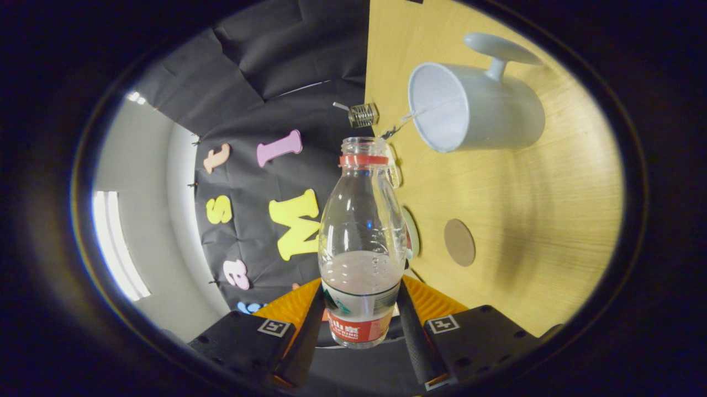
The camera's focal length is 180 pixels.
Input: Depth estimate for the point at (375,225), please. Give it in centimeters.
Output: Estimated at 9.9cm.
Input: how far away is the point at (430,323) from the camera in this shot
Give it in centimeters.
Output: I'd estimate 6.5cm.
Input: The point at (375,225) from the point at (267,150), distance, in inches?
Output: About 40.0in.
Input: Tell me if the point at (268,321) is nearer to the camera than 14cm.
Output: Yes.
